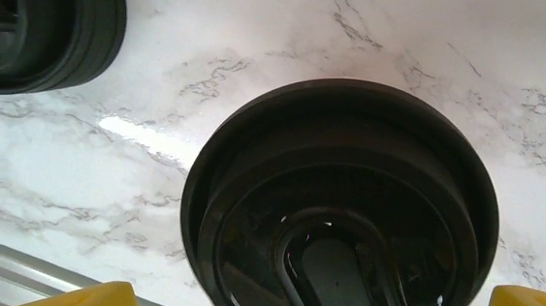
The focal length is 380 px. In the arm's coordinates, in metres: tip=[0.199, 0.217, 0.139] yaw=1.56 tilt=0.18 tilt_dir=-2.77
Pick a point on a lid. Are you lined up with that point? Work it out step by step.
Lid: pixel (339, 230)
Going straight down, the gripper lands at: (314, 281)
Error right in the image: about 0.006 m
Error up in the image: about 0.016 m
Image right, in the arm's axes = (cos(yaw), sin(yaw)) = (cos(1.56), sin(1.56)) = (0.011, 1.000)
Image up, in the arm's axes = (-sin(yaw), cos(yaw)) = (-1.000, 0.011)
Move = error right * image right + error up * image up = 0.006 * (0.011, 1.000) + 0.016 * (-1.000, 0.011) = (-0.016, 0.006) m
Goal = tip + move = (0.199, 0.217) + (-0.016, 0.006) = (0.183, 0.223) m
Distance to move = sqrt((-0.016)^2 + 0.006^2) = 0.017 m
Lined up (within 0.02 m)? 0.017 < 0.02, so yes
